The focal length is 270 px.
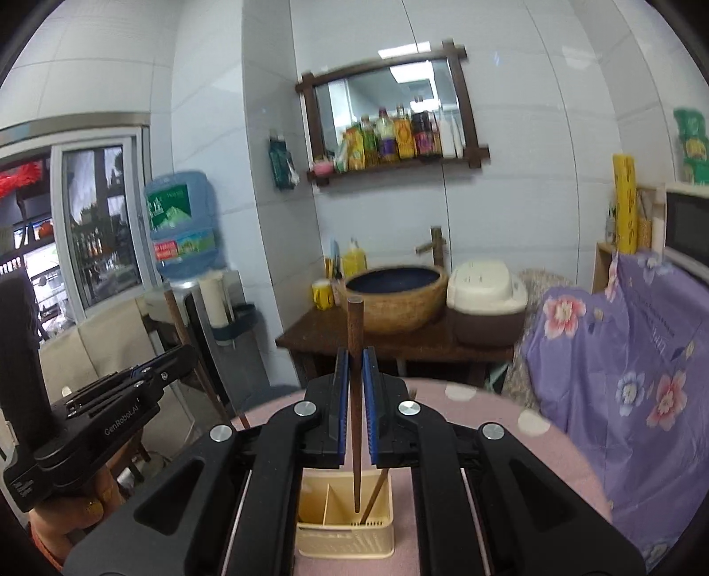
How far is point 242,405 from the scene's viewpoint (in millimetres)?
958

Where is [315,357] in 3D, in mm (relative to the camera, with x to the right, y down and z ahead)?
(-141, 252, 938)

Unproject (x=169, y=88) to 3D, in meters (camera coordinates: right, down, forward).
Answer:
(-0.905, -0.964, 0.819)

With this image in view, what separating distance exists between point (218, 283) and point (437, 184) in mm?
882

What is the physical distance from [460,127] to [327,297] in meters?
0.895

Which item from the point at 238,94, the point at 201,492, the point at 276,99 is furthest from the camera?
the point at 276,99

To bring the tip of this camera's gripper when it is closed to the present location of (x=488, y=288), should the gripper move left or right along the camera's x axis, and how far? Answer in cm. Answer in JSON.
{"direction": "right", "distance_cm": 32.6}

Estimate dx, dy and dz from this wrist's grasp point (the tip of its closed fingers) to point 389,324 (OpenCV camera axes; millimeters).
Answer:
(101, 79, 676)

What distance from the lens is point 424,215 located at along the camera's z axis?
1061mm

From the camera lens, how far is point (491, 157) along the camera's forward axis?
884 mm

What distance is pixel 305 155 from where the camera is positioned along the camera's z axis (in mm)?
1132

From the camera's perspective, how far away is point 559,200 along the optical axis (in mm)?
828

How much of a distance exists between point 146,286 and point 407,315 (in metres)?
1.040

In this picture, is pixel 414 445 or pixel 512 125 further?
pixel 512 125

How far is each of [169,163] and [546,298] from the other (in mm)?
1556

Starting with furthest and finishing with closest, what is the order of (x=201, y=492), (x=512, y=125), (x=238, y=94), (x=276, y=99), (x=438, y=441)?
(x=276, y=99) → (x=512, y=125) → (x=238, y=94) → (x=438, y=441) → (x=201, y=492)

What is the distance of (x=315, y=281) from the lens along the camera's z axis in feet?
3.984

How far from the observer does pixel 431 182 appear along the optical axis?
1.007 m

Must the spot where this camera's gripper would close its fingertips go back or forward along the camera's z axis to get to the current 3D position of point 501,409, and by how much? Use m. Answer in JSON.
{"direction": "forward", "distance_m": 0.328}

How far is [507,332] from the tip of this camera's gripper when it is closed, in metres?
0.640

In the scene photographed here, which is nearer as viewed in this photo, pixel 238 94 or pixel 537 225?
pixel 238 94

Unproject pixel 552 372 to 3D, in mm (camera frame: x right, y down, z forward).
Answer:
(522, 227, 553)

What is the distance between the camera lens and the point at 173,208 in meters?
0.735

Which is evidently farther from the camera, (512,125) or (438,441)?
(512,125)

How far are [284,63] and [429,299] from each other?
1.207m

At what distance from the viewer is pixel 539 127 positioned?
0.759 metres

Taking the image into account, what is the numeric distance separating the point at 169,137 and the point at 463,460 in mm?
1444
